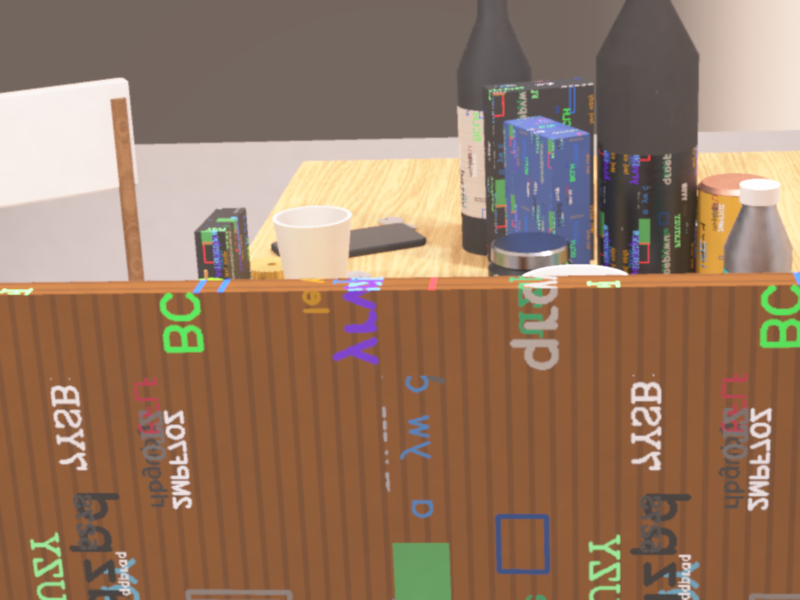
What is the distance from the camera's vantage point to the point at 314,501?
83.1 cm

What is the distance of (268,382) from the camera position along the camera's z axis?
2.663 ft

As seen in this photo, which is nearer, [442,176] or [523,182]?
[523,182]

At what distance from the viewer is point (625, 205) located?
136.7cm

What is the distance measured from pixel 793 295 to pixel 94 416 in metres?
0.362

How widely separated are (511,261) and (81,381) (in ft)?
1.690

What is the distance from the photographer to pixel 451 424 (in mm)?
810

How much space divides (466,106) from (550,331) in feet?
2.678

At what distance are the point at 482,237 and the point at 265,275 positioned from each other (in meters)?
0.227

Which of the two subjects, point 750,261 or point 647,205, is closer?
point 750,261

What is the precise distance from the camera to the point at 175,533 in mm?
845

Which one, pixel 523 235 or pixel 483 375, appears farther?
pixel 523 235

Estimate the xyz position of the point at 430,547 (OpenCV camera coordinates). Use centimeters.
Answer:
(1.6, 13.0, 83.4)

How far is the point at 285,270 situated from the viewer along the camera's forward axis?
1.462 m

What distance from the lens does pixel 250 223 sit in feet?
16.123

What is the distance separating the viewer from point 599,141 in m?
1.376

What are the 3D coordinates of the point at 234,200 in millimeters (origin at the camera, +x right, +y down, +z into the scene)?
(-542, -326, 5185)
